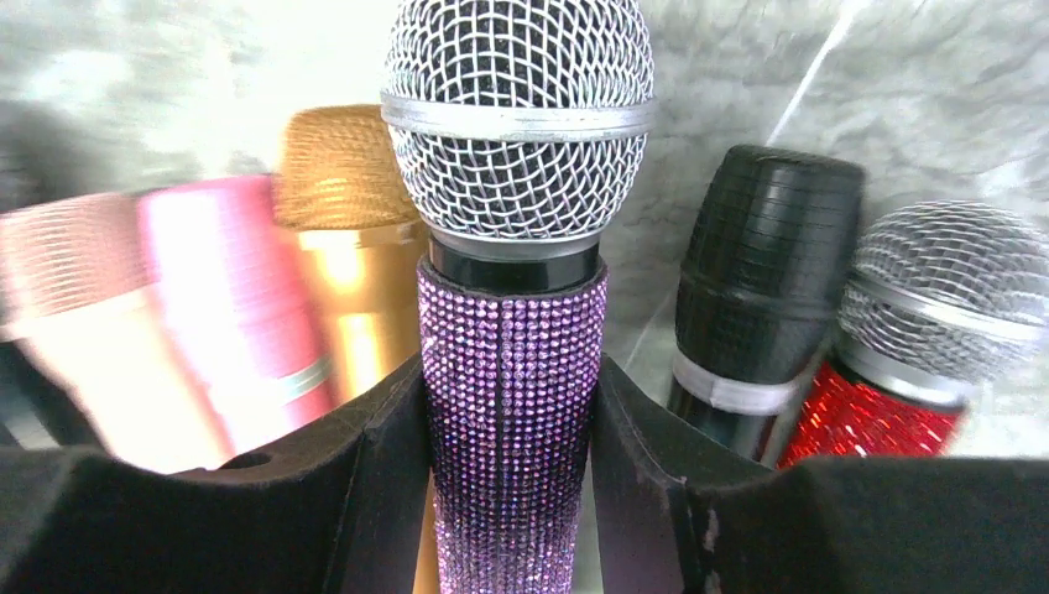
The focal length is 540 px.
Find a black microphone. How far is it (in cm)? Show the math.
Position in the image: (777, 222)
Edge pixels: (682, 272), (832, 320)
Apparent size = √((832 - 682)² + (320 - 272)²) = 157 px
Actual size ≈ 4.3 cm
Depth = focal length × actual size / apparent size = 540 × 4.3 / 157 = 14.8 cm
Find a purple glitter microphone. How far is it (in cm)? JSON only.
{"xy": [518, 108], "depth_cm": 8.3}
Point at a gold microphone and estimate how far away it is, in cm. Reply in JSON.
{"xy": [348, 215], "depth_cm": 14.1}
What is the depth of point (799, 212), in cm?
13.7
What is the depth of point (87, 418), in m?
0.188
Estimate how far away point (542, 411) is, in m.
0.111
